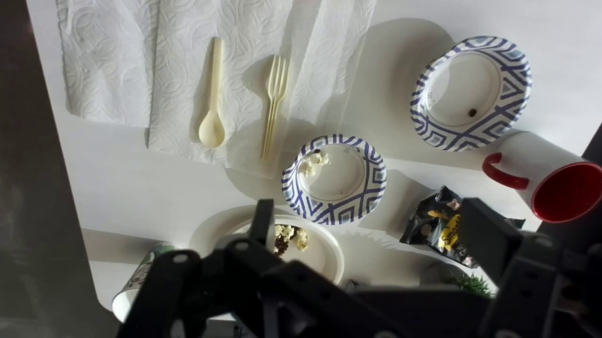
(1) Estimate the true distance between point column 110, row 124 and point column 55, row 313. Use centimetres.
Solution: 170.9
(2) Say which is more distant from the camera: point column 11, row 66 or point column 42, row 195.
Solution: point column 42, row 195
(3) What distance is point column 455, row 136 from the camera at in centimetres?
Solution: 47.7
